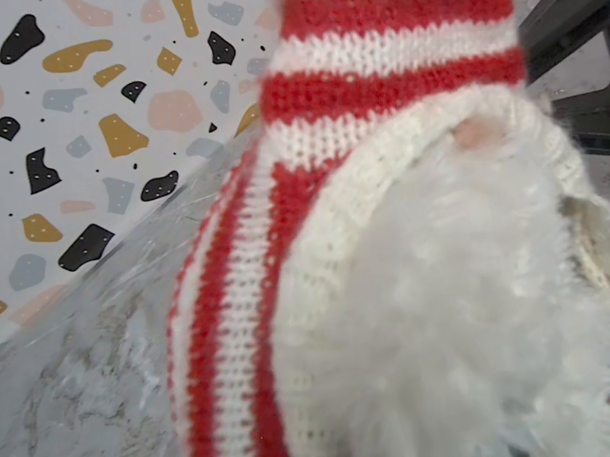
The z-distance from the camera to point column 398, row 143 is 8.4 centimeters.
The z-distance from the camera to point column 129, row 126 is 65.5 centimeters.
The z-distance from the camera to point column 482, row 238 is 7.8 centimeters.
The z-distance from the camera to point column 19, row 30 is 57.0 centimeters.
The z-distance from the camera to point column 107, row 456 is 47.5 centimeters.
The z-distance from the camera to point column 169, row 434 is 45.5 centimeters.
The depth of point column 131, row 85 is 63.9 centimeters.
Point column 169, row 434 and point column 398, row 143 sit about 41.9 centimeters from each other.
